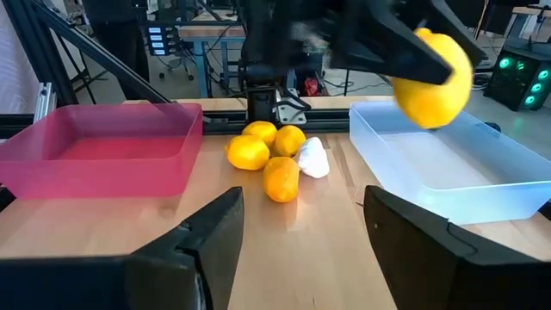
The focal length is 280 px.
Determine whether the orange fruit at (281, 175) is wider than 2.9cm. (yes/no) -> yes
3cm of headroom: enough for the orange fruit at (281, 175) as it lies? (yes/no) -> no
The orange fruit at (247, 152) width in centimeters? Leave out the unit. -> 6.6
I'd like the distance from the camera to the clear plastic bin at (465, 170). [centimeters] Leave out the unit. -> 44.1
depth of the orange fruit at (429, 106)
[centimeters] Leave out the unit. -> 18.9
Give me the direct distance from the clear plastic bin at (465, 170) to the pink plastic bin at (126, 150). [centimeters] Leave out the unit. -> 56.8
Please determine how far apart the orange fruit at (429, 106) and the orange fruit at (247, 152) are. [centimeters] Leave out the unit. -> 27.9
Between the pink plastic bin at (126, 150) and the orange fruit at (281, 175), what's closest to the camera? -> orange fruit
